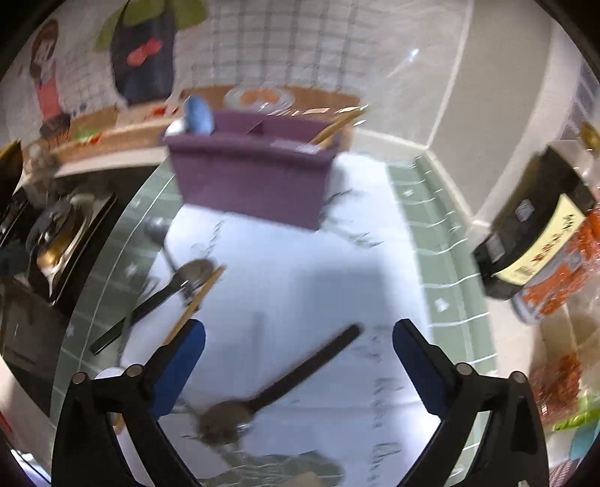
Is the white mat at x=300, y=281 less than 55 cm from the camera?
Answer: Yes.
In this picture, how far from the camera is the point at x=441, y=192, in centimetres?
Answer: 28.9 cm or so.
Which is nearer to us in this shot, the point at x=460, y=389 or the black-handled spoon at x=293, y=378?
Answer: Pretty sure it's the point at x=460, y=389.
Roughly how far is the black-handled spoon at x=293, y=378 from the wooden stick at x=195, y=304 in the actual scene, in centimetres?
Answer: About 11.0 cm.
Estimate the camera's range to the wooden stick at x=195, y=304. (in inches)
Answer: 7.7 in or so.
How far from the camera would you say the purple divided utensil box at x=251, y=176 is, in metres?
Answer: The camera is 0.216 m from the purple divided utensil box at x=251, y=176.
